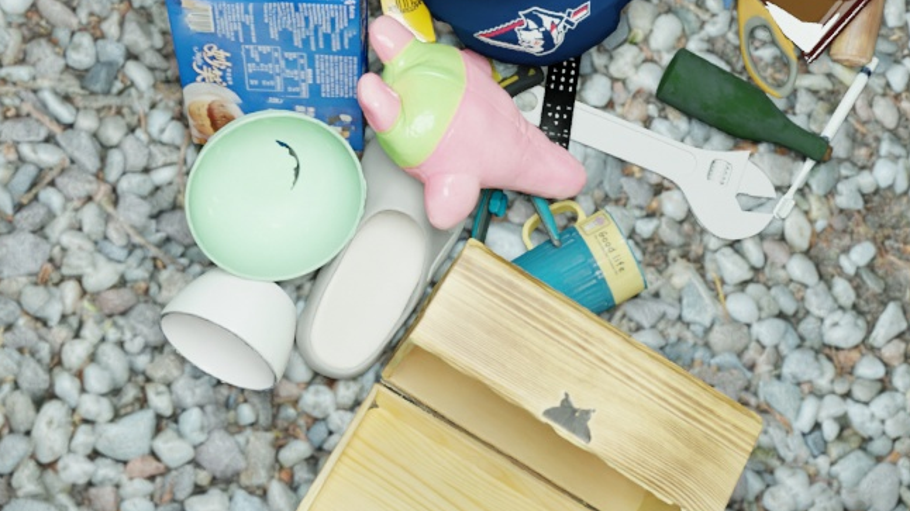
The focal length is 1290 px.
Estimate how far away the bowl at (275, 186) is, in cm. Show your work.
Opposite edges: (185, 196), (365, 196)
Real size parallel to the image plane: about 15.6 cm
Size in pixels = 365 - 185 = 180 px
Distance = focal length * real size / size in pixels = 1290 * 15.6 / 180 = 111.8 cm
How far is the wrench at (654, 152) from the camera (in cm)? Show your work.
Opposite edges: (532, 87), (764, 229)
Real size parallel to the image plane: about 25.7 cm
Size in pixels = sqrt((764 - 532)^2 + (229 - 87)^2) = 272 px
Distance = focal length * real size / size in pixels = 1290 * 25.7 / 272 = 121.9 cm
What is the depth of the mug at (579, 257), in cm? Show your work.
Opposite edges: (528, 219), (643, 289)
Real size parallel to the image plane: about 12.4 cm
Size in pixels = sqrt((643 - 528)^2 + (289 - 219)^2) = 135 px
Distance = focal length * real size / size in pixels = 1290 * 12.4 / 135 = 118.5 cm
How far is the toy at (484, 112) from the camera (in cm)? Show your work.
Opposite edges: (380, 15), (543, 197)
Real size parallel to the image plane: about 21.1 cm
Size in pixels = sqrt((543 - 380)^2 + (197 - 15)^2) = 244 px
Distance = focal length * real size / size in pixels = 1290 * 21.1 / 244 = 111.6 cm
